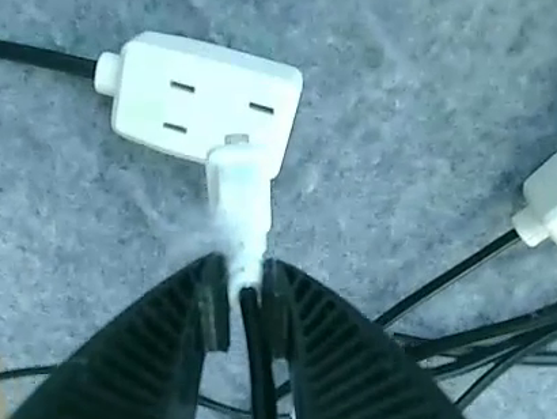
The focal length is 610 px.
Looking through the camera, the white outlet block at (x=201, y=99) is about 172 millimetres away.
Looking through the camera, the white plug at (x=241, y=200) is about 136 millimetres away.
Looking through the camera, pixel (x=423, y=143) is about 192 millimetres away.
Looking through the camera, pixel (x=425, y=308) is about 214 millimetres away.
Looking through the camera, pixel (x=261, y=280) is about 131 millimetres away.
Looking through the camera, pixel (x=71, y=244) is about 211 millimetres away.
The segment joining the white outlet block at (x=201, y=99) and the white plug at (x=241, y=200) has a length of 48 millimetres.
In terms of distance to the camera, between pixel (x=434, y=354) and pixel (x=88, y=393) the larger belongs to pixel (x=434, y=354).
